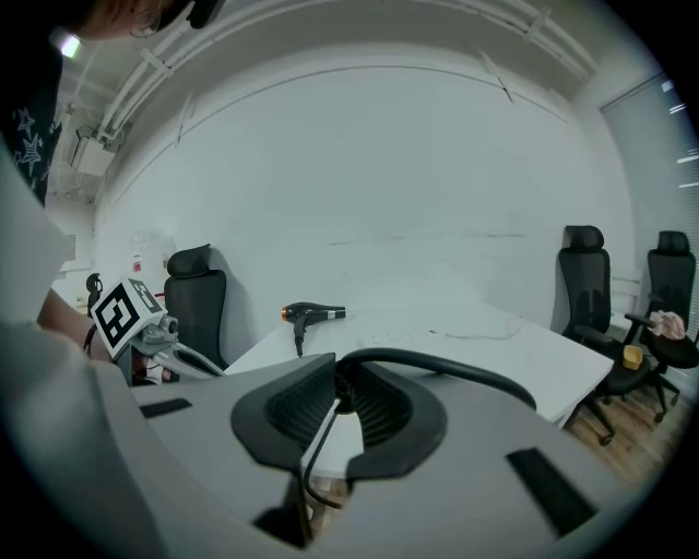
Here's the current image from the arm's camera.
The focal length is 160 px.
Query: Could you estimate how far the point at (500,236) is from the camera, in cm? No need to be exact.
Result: about 61 cm
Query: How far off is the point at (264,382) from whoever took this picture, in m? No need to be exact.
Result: about 0.06 m
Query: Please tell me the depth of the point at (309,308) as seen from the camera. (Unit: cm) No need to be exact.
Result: about 59 cm
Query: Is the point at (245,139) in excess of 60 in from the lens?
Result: no
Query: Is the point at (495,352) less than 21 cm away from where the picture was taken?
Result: no
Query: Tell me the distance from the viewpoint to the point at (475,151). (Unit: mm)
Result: about 577 mm
